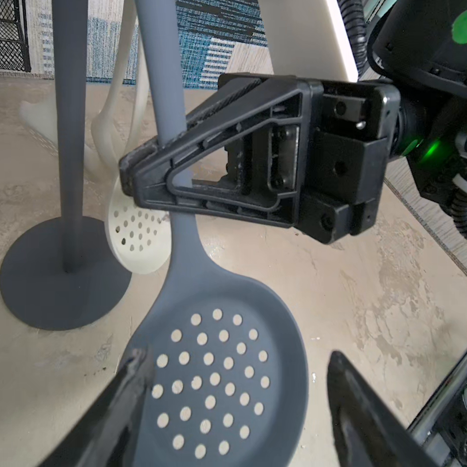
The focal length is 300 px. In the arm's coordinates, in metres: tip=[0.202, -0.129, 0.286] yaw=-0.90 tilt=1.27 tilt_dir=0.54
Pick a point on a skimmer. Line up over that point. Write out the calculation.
Skimmer: pixel (228, 291)
Going straight down, the gripper lands at: (130, 458)
Error right in the picture ~ 0.007 m
Error up in the picture ~ 0.039 m
Picture right, in the arm's axes = (cos(yaw), sin(yaw)) = (cos(-0.90), sin(-0.90)) = (0.622, -0.783)
Picture up, in the arm's axes = (-sin(yaw), cos(yaw)) = (0.783, 0.622)
Move = error right * picture right + error up * picture up = 0.007 * (0.622, -0.783) + 0.039 * (0.783, 0.622) = (0.035, 0.019) m
Goal = tip + move = (0.202, -0.129) + (0.035, 0.019) = (0.237, -0.110) m
Distance to move = sqrt(0.035**2 + 0.019**2) = 0.040 m
Lined up before moving (within 0.02 m)? 0.040 >= 0.02, so no
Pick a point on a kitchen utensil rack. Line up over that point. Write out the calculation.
Kitchen utensil rack: pixel (70, 120)
Going straight down, the gripper lands at: (130, 458)
Error right in the picture ~ -0.103 m
Error up in the picture ~ 0.145 m
Picture right, in the arm's axes = (cos(yaw), sin(yaw)) = (cos(-0.90), sin(-0.90)) = (0.622, -0.783)
Picture up, in the arm's axes = (-sin(yaw), cos(yaw)) = (0.783, 0.622)
Move = error right * picture right + error up * picture up = -0.103 * (0.622, -0.783) + 0.145 * (0.783, 0.622) = (0.049, 0.171) m
Goal = tip + move = (0.202, -0.129) + (0.049, 0.171) = (0.251, 0.042) m
Distance to move = sqrt(0.049**2 + 0.171**2) = 0.178 m
Lined up before moving (within 0.02 m)? 0.178 >= 0.02, so no
